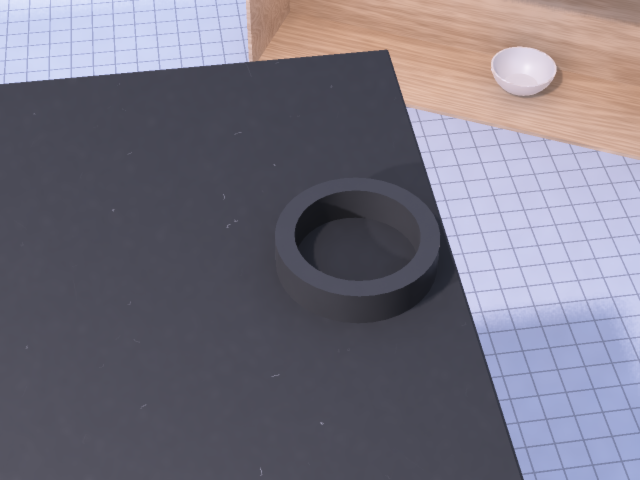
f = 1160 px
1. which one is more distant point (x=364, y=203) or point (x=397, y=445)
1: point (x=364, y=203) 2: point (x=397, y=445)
1
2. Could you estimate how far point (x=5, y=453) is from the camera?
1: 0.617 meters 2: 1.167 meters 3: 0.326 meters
1
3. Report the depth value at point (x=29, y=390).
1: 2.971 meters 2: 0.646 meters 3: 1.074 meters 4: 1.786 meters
2
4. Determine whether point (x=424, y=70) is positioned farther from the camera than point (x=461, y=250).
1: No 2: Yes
2
